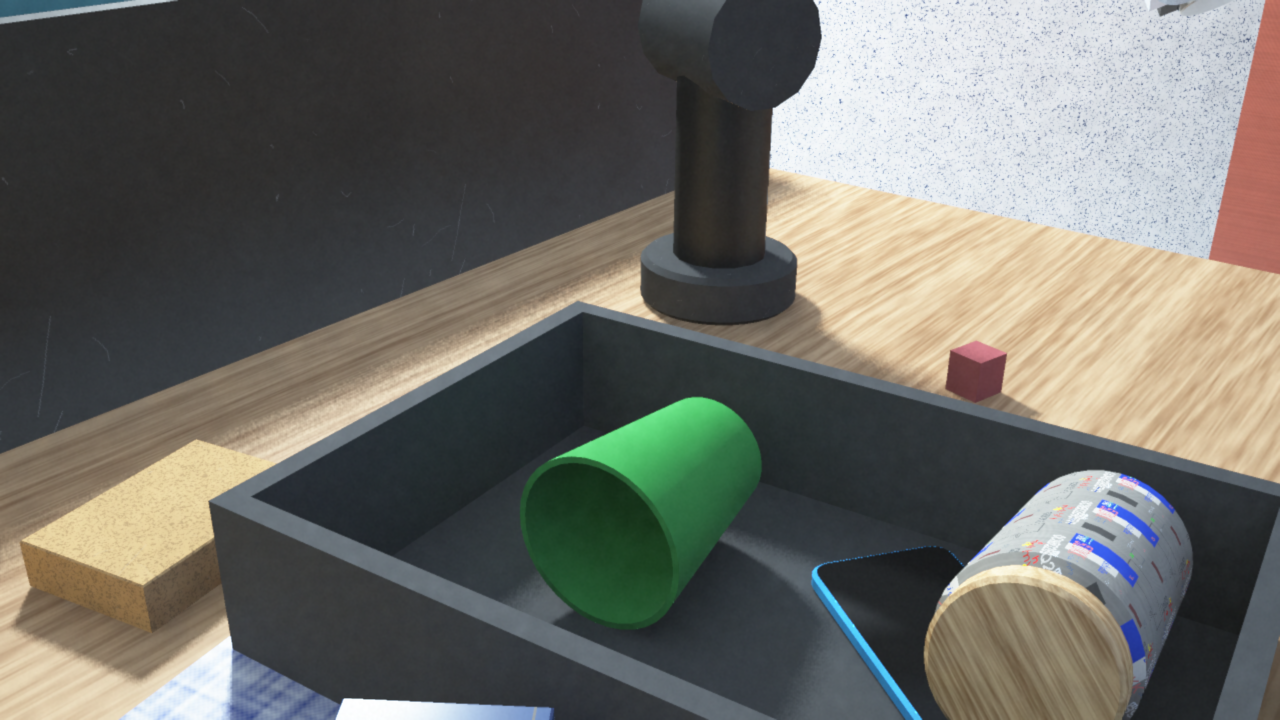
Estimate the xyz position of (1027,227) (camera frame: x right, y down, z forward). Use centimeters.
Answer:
(33.6, -11.5, 105.6)

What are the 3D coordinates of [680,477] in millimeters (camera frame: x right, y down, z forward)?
(17, 50, 522)

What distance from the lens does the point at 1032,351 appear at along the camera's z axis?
32.33 inches

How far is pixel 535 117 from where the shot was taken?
1.095m

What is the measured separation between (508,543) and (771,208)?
0.577m

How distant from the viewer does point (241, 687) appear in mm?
507

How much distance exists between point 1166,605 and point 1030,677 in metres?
0.078

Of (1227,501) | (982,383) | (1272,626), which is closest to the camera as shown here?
(1272,626)

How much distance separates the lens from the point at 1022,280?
3.088 ft

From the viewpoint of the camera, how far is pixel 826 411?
0.616 meters

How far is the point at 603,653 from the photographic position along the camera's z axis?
1.351 ft

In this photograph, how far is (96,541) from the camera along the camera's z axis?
55.8 cm

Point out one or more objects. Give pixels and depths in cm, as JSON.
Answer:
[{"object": "box", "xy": [142, 539], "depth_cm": 56.0}, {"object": "block", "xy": [975, 371], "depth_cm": 74.4}]

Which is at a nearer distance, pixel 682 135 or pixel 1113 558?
pixel 1113 558

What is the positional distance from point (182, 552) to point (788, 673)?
0.276 metres

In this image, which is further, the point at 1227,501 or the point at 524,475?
the point at 524,475

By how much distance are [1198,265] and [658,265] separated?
0.448 m

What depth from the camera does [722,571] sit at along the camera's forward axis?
580 mm
